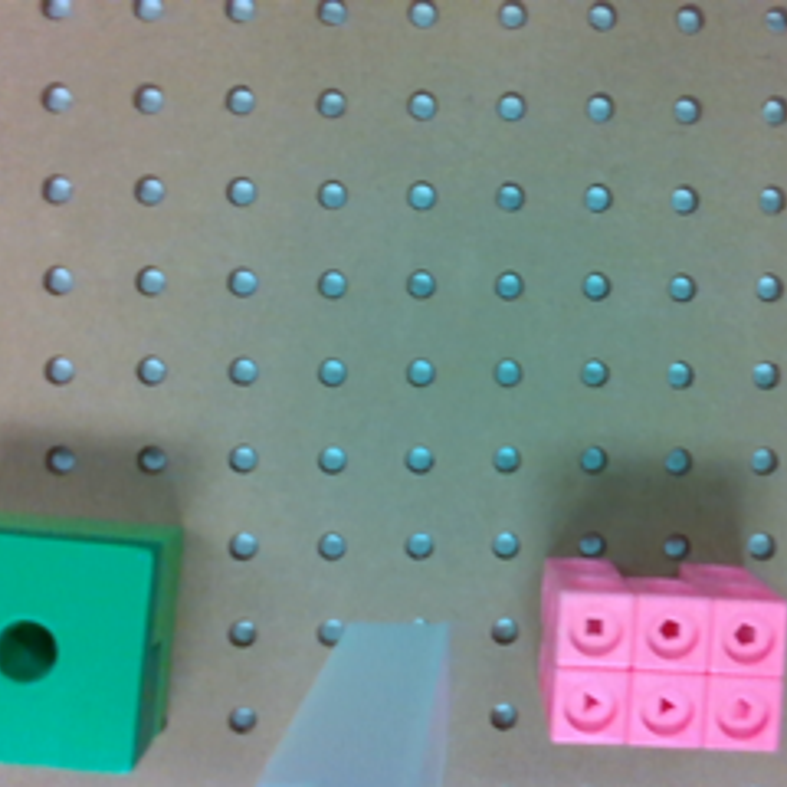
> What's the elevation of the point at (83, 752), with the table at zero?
roughly 3.0 cm
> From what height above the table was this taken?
roughly 29.2 cm
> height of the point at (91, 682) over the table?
roughly 3.0 cm
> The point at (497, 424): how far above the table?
roughly 0.0 cm
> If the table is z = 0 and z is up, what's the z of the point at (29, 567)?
roughly 3.0 cm
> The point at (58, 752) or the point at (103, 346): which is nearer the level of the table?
the point at (103, 346)
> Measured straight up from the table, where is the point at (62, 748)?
roughly 3.0 cm
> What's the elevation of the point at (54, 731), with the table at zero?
roughly 3.0 cm
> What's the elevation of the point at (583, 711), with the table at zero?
roughly 3.8 cm
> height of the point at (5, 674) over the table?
roughly 2.9 cm
